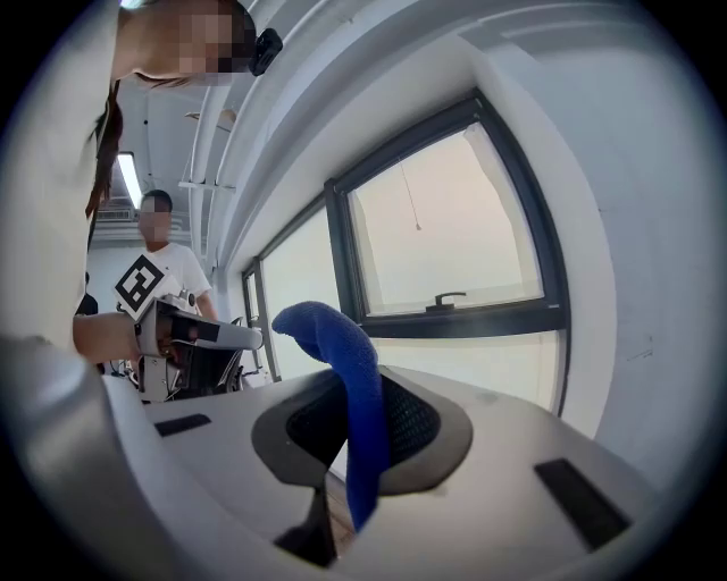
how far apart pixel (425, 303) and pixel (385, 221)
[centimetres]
About 45.2 centimetres.

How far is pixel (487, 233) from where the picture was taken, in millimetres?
About 548 millimetres.

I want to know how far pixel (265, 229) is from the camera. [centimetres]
About 141.3 centimetres.

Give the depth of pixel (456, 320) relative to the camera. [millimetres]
About 584 millimetres.

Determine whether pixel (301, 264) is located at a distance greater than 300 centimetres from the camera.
No.

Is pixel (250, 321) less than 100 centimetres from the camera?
No.

